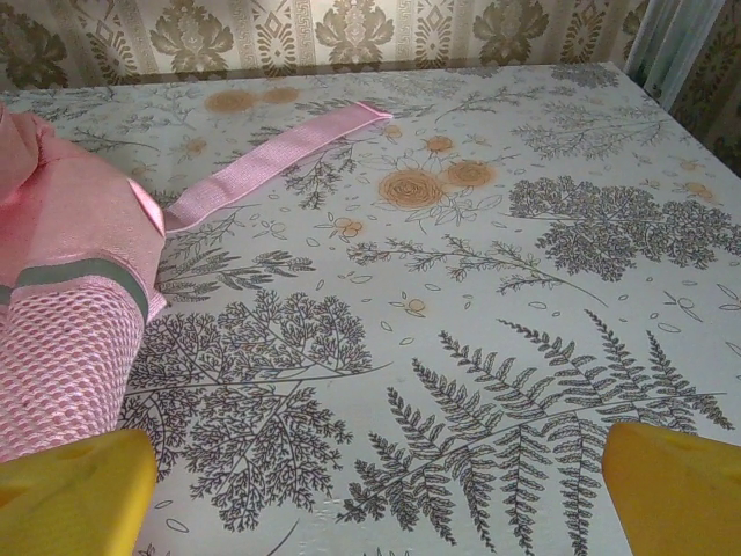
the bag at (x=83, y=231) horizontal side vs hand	left
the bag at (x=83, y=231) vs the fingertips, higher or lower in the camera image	higher
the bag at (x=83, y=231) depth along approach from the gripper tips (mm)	97
